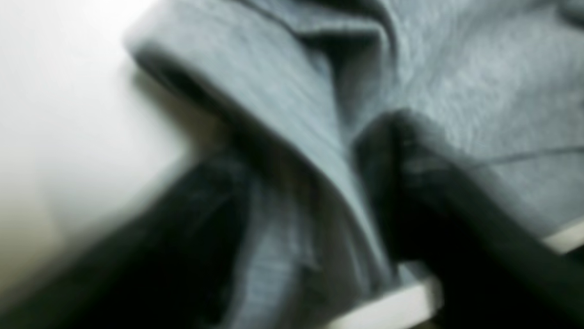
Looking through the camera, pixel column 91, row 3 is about 9.1 centimetres away.
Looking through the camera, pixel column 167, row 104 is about 10.0 centimetres away.
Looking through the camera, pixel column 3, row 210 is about 9.2 centimetres away.
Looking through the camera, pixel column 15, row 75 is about 8.8 centimetres away.
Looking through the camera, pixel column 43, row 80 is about 9.0 centimetres away.
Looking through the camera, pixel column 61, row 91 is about 9.2 centimetres away.
